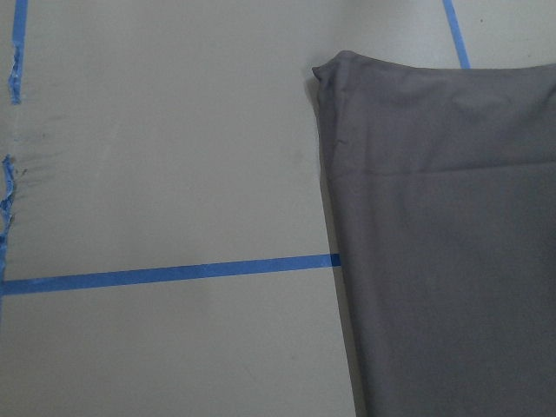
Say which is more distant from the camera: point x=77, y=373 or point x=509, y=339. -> point x=509, y=339
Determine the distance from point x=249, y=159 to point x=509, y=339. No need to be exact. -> 10 inches
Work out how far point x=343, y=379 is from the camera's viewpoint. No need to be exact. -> 11 inches
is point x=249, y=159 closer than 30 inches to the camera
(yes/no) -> yes
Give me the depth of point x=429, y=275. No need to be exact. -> 12 inches
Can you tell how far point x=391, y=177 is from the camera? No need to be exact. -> 13 inches
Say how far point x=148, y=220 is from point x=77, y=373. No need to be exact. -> 4 inches
